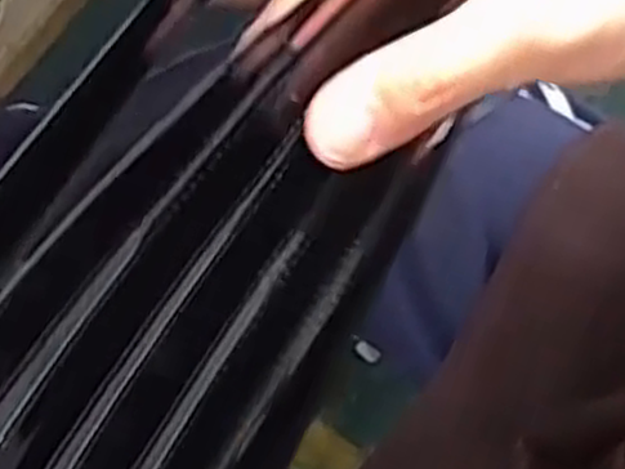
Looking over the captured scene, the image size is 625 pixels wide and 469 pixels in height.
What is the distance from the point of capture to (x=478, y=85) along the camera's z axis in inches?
8.75

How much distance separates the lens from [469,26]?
0.222m

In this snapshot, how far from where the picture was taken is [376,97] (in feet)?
0.738

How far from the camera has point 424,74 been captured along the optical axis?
0.222m

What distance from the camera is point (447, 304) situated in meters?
0.541

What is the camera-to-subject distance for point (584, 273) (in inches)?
20.27

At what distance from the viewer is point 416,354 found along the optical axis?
0.550 m

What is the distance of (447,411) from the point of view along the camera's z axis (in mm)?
542

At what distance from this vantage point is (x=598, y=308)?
50.9 centimetres
